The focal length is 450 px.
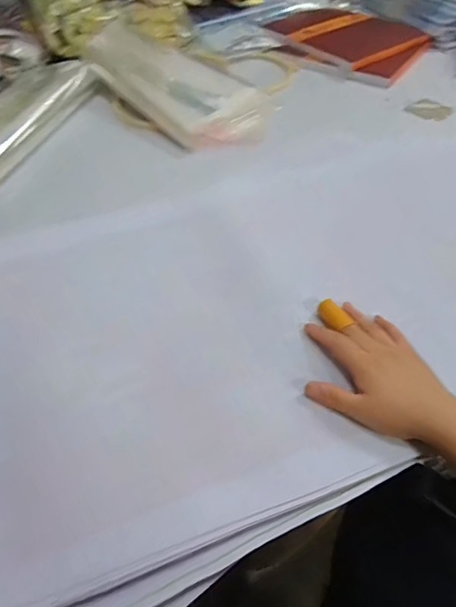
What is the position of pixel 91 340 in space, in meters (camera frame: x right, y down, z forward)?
(-0.152, 0.041, 0.496)

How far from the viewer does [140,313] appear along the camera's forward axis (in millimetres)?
521

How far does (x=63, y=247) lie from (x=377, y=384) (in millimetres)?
425

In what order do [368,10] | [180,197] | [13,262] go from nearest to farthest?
1. [13,262]
2. [180,197]
3. [368,10]

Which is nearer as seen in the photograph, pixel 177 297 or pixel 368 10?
pixel 177 297

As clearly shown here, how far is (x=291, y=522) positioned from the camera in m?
0.373

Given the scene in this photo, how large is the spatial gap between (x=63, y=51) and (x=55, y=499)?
2.794 feet

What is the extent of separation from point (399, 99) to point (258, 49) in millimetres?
319

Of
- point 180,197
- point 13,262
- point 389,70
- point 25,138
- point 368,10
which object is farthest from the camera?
point 368,10

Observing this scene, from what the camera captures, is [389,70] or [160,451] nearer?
[160,451]

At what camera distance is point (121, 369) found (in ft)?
1.538

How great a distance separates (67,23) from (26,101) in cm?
19.8

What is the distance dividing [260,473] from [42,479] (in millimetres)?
188

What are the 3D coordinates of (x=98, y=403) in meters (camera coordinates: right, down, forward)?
(-0.128, 0.099, 0.437)

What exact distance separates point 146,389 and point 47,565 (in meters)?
0.172

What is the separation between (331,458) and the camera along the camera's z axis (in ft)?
1.304

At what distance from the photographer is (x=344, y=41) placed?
3.295 feet

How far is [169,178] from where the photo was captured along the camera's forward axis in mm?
684

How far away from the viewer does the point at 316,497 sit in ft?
1.255

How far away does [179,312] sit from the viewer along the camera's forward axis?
20.33 inches

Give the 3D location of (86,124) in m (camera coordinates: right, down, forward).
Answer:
(-0.239, -0.301, 0.760)

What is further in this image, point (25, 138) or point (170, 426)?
point (25, 138)

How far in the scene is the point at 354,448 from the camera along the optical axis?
1.311 ft
